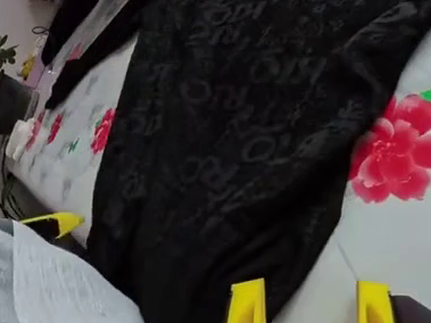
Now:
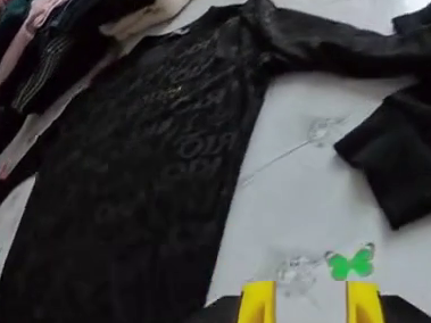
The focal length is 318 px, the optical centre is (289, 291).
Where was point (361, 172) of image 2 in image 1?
out of view
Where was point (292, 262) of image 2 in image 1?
out of view
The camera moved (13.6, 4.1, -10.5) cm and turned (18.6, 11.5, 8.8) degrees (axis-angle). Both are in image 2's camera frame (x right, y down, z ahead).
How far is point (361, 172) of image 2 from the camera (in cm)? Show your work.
Same point in image 1: out of view, so can't triangulate
Depth by eye ~ 23.5 cm
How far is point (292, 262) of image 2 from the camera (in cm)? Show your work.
Same point in image 1: out of view, so can't triangulate
Depth by eye ~ 23.6 cm
